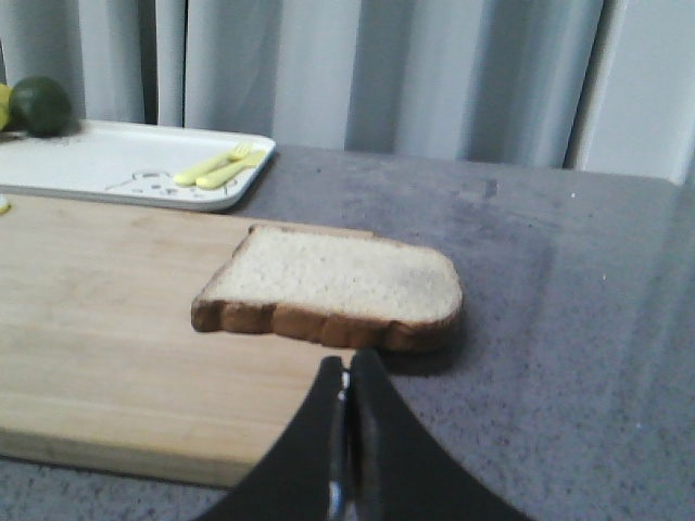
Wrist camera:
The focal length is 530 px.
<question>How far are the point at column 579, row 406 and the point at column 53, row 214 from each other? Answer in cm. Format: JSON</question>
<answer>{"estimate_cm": 37.2}</answer>
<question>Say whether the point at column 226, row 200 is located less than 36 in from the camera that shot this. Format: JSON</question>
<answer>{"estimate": true}</answer>
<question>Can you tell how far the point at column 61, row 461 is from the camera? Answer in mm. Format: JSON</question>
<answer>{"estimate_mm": 209}</answer>
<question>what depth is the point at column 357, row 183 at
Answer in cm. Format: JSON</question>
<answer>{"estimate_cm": 59.4}</answer>
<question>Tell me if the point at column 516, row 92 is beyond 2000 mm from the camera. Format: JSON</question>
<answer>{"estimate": false}</answer>
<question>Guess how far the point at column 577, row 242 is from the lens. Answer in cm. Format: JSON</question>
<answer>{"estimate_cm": 47.8}</answer>
